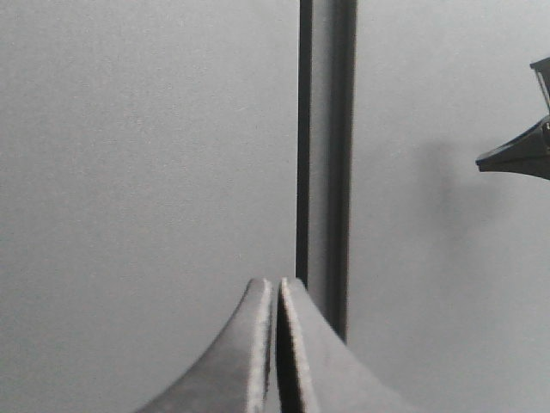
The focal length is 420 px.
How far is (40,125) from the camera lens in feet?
1.050

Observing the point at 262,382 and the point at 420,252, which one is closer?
the point at 262,382

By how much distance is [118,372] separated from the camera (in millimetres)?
374

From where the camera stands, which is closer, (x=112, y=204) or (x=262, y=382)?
(x=262, y=382)

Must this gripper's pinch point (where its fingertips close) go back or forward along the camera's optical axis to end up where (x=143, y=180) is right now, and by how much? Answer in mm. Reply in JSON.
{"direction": "forward", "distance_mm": 241}

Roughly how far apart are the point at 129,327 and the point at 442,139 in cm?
37.8

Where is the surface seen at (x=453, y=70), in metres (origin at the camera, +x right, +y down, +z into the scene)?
(0.196, -0.131, 0.471)

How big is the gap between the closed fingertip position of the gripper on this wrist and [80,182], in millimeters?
270

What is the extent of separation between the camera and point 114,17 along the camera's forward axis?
33.3 centimetres

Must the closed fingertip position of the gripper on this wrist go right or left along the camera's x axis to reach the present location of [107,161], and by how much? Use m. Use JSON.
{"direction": "left", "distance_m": 0.134}

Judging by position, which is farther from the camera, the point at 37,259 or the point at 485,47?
the point at 485,47

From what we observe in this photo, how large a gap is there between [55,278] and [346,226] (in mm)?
281

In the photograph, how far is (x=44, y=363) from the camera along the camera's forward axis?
35.1cm

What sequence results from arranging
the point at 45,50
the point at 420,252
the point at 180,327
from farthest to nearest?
the point at 420,252, the point at 180,327, the point at 45,50

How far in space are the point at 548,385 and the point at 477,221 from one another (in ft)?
1.061

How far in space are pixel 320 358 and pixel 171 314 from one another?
33.6 centimetres

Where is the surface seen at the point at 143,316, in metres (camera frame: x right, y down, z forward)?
(-0.116, 0.111, 0.374)

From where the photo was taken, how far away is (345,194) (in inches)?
17.92

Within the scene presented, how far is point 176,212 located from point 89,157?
3.30 inches

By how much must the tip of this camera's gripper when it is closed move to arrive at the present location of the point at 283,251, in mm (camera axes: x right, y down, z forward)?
(8, 30, 312)

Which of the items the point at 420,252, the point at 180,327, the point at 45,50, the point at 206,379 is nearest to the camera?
the point at 206,379

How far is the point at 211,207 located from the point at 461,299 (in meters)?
0.351

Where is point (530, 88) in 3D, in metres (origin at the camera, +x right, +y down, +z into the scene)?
(0.306, -0.121, 0.513)

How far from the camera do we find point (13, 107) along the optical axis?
1.031 feet

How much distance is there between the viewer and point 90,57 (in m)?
0.328

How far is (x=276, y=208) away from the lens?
1.363 ft

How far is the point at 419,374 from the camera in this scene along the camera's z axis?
0.536 meters
